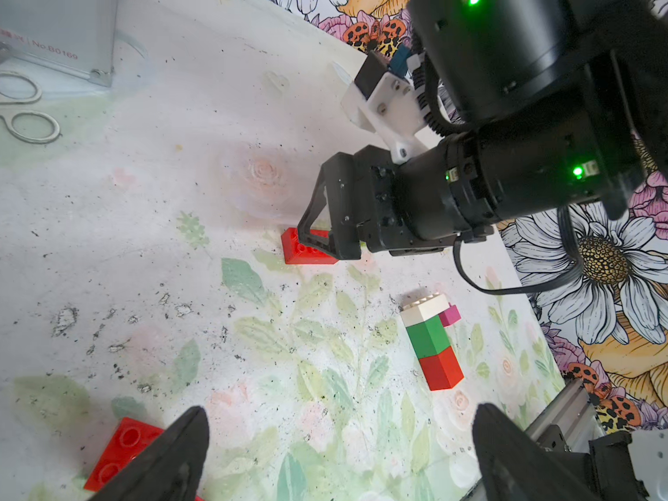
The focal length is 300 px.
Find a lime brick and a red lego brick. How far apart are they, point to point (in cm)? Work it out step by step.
Lime brick: pixel (429, 338), depth ≈ 36.0 cm
Red lego brick: pixel (440, 368), depth ≈ 35.3 cm
Difference across the image ≈ 3.3 cm
Depth difference = 36.0 − 35.3 = 0.7 cm
Straight-line distance = √(difference across the image² + depth difference²) = √(3.3² + 0.7²) = 3.4 cm
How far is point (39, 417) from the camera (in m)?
0.172
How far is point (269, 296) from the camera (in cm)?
28.7
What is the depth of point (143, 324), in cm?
21.9
